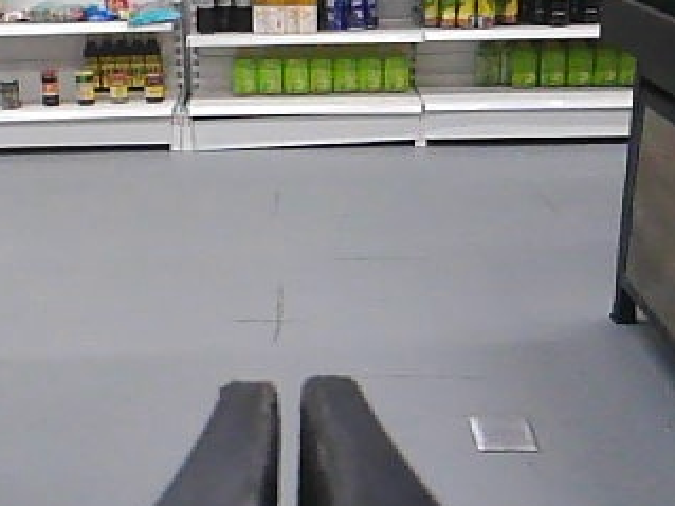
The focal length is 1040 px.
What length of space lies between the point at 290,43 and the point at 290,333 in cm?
174.8

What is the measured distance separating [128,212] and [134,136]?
0.733 m

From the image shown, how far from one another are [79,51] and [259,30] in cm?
76.2

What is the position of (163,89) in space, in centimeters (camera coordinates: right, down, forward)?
(-67.6, -63.2, 399.9)

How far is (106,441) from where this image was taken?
1.977 metres

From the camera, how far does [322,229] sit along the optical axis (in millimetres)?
3089

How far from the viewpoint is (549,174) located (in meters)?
3.595

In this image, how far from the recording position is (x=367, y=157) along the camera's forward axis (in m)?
3.798

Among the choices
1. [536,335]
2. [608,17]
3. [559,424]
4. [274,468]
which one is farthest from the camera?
[536,335]

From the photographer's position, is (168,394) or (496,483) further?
(168,394)

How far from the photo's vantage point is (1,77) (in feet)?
13.439

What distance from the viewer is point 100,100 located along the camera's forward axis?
3.979 m

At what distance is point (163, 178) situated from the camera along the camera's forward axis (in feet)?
11.707

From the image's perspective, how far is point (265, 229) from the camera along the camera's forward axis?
121.66 inches

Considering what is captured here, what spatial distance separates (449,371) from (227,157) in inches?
70.42

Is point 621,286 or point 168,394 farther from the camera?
point 621,286

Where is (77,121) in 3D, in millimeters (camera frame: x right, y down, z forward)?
(-977, -491, 3852)

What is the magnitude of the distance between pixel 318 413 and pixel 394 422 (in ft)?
6.473

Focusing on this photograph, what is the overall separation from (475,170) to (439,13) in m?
0.690

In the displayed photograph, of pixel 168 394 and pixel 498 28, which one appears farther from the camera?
pixel 498 28

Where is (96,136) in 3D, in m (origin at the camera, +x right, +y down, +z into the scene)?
(-0.912, -0.438, 3.883)

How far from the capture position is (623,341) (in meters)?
2.385

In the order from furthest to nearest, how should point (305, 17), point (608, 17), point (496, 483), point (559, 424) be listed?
point (305, 17) > point (608, 17) > point (559, 424) > point (496, 483)
